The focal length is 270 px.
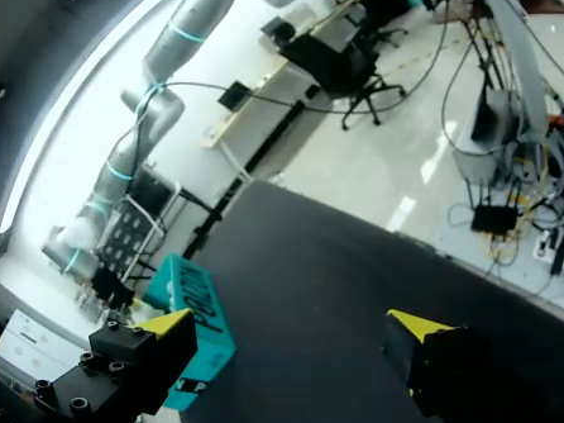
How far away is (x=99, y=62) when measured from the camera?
2.268 metres

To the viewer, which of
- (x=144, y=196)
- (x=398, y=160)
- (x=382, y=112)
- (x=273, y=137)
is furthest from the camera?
(x=273, y=137)

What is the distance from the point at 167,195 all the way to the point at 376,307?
271.2 cm

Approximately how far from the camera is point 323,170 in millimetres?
2258

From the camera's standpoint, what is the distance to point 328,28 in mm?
2995

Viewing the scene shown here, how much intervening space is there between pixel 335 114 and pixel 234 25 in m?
1.785

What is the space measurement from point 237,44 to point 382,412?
3583 millimetres

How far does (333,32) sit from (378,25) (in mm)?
683

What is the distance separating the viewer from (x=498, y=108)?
800mm

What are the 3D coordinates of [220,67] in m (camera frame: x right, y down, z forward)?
(-0.763, -1.752, 2.877)

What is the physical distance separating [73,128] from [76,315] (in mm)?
2485

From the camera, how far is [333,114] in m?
2.718

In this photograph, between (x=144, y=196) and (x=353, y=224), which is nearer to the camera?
(x=353, y=224)

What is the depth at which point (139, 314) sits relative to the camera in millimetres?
687

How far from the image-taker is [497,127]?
2.529ft

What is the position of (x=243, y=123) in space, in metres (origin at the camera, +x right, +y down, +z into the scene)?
(-0.496, -1.116, 3.254)

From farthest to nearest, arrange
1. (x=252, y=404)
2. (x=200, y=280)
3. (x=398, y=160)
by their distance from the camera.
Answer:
1. (x=398, y=160)
2. (x=200, y=280)
3. (x=252, y=404)

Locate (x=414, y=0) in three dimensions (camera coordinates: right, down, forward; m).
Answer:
(2.067, -3.377, 2.875)

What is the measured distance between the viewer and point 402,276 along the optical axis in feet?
1.235

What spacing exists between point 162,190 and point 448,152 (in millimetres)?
2622

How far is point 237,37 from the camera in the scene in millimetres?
2835

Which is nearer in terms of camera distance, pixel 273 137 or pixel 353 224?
pixel 353 224

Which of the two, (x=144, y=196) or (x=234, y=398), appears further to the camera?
(x=144, y=196)
